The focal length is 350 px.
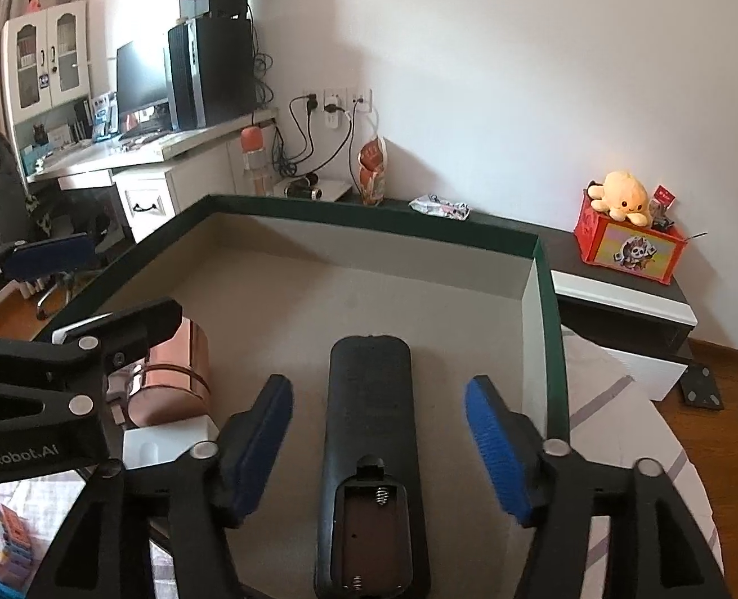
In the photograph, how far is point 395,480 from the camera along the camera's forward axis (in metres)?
0.130

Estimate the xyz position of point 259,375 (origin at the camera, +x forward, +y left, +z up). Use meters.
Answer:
(0.192, 0.064, -0.044)

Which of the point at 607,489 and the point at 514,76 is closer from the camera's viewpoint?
the point at 607,489

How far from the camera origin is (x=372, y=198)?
1.101 meters

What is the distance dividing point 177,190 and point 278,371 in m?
0.841

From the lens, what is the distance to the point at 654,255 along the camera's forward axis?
29.13 inches

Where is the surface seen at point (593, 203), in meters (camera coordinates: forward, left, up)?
(0.780, -0.611, 0.260)

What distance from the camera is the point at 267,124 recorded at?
1.091m

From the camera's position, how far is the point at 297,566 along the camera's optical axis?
109 millimetres

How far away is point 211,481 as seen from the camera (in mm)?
65

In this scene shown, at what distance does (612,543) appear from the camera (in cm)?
5.1

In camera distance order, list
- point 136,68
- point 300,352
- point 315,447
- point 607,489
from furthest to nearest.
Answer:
point 136,68 → point 300,352 → point 315,447 → point 607,489

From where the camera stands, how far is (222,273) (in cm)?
26.9

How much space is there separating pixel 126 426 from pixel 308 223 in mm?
192

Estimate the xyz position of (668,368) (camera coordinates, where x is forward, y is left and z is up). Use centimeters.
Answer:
(72.1, -87.7, -20.7)

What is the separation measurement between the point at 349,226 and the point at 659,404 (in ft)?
4.131

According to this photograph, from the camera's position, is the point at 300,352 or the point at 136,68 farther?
the point at 136,68

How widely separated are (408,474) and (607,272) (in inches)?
37.49

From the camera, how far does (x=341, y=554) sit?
105 millimetres

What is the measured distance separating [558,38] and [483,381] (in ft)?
3.554

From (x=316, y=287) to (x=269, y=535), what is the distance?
175 millimetres

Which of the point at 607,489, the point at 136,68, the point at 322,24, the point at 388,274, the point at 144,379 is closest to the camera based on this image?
the point at 607,489
